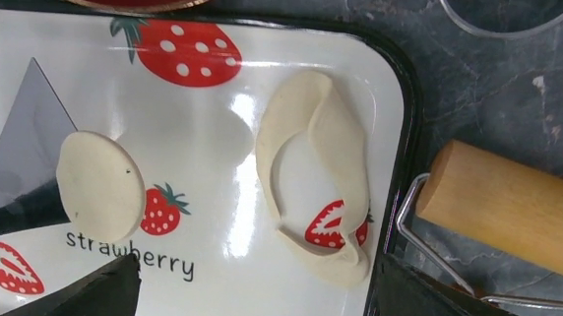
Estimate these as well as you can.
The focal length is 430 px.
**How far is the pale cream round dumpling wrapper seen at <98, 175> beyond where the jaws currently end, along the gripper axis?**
Around 0.059 metres to go.

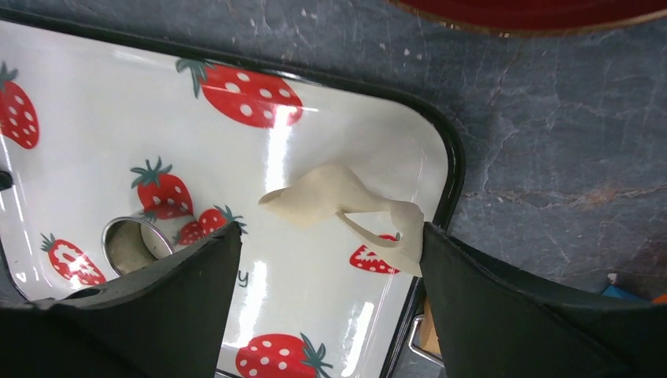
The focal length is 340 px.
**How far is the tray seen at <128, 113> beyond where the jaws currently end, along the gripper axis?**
Around 0.108 metres to go.

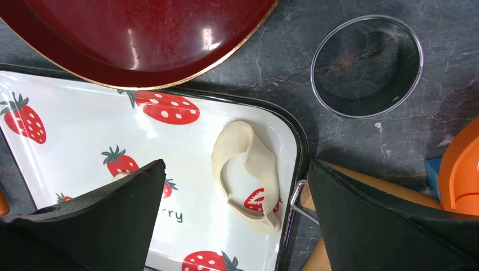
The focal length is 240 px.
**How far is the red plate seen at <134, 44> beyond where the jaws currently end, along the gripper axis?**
Around 0.113 metres to go.

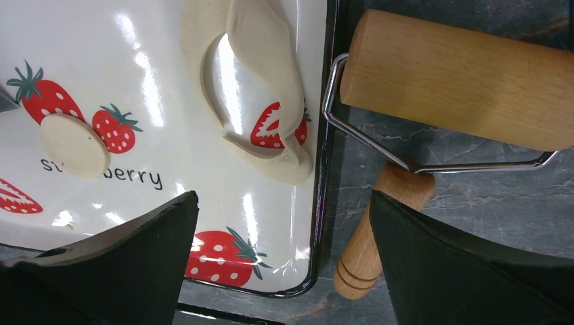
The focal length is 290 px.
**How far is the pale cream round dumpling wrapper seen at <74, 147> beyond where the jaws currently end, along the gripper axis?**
Around 0.064 metres to go.

